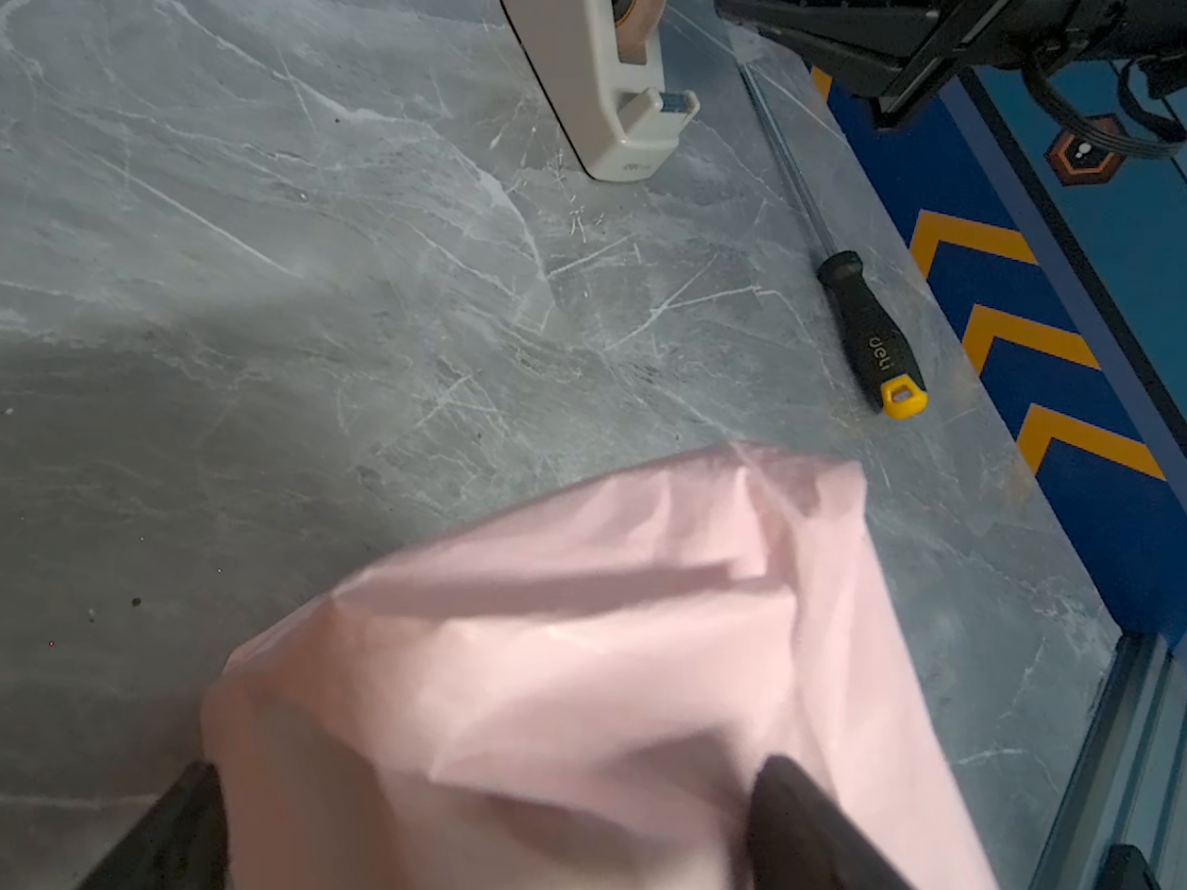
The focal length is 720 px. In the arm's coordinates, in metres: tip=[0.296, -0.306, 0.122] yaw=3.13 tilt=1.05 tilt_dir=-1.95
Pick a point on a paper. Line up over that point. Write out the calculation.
Paper: at (544, 652)
Spot straight below the gripper: (484, 807)
Gap right in the image ≈ -0.003 m
Gap up in the image ≈ 0.016 m
Image right, in the arm's axes = (cos(yaw), sin(yaw)) = (cos(3.13), sin(3.13)) = (-1.000, 0.012)
Image up, in the arm's axes = (-sin(yaw), cos(yaw)) = (-0.012, -1.000)
Move = gap right × image right + gap up × image up = -0.003 × (-1.000, 0.012) + 0.016 × (-0.012, -1.000) = (0.003, -0.016) m
New position = tip + move = (0.296, -0.306) + (0.003, -0.016) = (0.299, -0.322) m
Distance to move = √(0.003² + (-0.016)²) = 0.016 m
Lined up to begin with (within 0.02 m)? 0.016 < 0.02, so yes
